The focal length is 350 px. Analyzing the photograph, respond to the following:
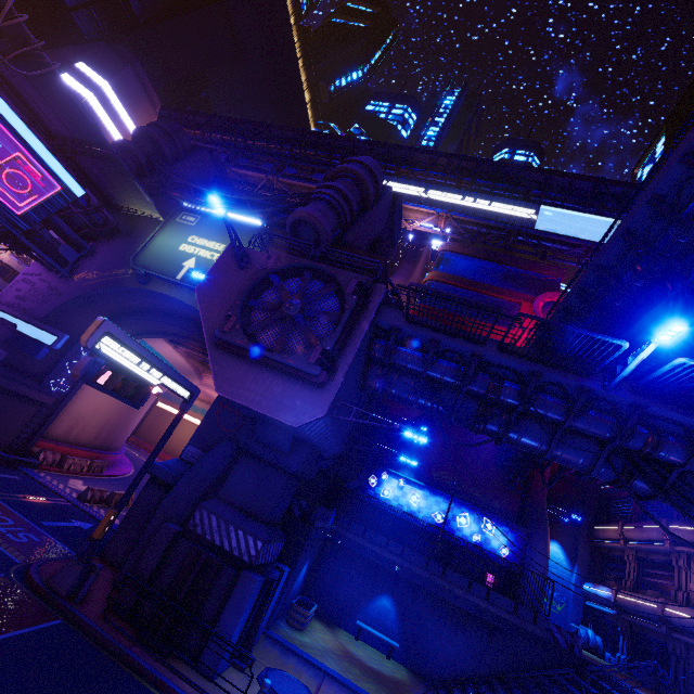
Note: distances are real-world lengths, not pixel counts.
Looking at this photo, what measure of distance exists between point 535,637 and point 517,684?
249 cm

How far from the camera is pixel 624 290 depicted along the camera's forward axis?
14.0 metres

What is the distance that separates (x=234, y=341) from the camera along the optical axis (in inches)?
459

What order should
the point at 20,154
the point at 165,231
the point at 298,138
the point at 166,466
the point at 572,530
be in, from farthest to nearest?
1. the point at 298,138
2. the point at 572,530
3. the point at 165,231
4. the point at 20,154
5. the point at 166,466

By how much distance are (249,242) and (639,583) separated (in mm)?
34246

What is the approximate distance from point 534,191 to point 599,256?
31995 millimetres

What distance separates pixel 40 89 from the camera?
1562 centimetres

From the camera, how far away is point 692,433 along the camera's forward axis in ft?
35.2

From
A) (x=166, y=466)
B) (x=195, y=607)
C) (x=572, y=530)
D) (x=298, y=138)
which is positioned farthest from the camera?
(x=298, y=138)

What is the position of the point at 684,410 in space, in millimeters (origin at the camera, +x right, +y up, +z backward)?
(10198, -1915, -10477)

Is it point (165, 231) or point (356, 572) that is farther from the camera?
point (165, 231)

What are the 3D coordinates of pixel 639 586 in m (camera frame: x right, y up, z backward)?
(20.67, -16.91, -24.55)

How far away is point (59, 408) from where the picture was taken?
77.1ft

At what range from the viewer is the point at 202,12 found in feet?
200

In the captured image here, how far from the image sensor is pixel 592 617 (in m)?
27.9

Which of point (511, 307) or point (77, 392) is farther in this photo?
point (511, 307)

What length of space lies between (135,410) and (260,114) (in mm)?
73167

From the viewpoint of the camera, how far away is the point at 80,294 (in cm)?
2170

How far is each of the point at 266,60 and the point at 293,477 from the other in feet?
276

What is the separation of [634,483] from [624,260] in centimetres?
853

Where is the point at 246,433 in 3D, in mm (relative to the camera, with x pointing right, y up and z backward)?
(-4027, -3461, -13930)

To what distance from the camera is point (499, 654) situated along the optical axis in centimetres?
1816

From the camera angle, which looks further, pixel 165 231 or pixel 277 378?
pixel 165 231
